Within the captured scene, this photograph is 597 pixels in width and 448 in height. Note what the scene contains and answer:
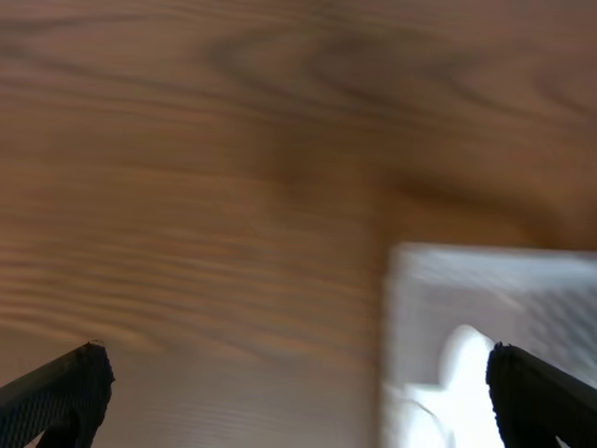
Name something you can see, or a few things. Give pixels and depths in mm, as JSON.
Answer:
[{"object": "white container", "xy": [541, 293], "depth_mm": 311}, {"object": "spoon", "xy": [460, 361], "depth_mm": 302}]

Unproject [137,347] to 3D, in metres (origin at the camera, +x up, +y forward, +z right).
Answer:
(-0.095, 0.307, -0.123)

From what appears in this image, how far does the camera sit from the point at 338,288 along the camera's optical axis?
12.39 inches

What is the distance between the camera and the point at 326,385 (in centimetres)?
30.1

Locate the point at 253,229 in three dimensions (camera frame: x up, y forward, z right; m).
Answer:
(-0.004, 0.324, -0.036)

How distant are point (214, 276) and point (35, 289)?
0.143 metres

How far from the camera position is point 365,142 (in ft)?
1.105

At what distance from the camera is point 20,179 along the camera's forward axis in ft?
1.092

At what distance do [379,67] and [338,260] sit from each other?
0.171m

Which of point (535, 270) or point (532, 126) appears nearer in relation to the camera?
point (535, 270)

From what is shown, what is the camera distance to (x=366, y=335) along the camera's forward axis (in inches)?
12.11

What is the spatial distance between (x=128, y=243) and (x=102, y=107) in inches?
4.80

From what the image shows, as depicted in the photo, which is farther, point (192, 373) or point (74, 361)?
point (192, 373)

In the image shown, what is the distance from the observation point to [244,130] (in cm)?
33.9

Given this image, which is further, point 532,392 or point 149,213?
point 149,213

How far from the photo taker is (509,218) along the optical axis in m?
0.324

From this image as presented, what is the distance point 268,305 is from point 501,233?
0.636 ft

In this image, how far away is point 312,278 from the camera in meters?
0.316
